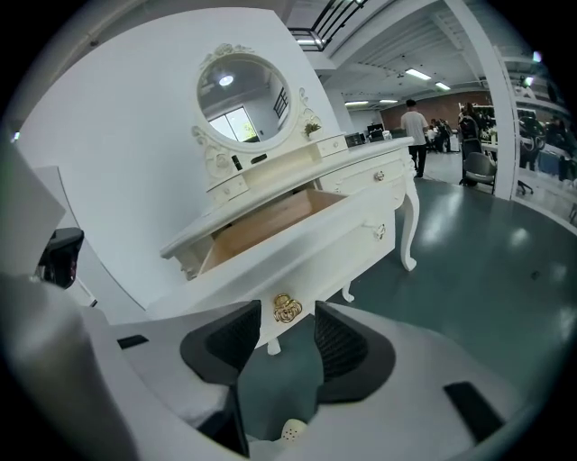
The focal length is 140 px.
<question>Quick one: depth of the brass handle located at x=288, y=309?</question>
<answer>5.5 in</answer>
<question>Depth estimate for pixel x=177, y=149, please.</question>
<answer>20.4 in</answer>
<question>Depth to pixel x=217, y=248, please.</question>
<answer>13.3 in</answer>
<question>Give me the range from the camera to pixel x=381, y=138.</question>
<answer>158.8 in</answer>
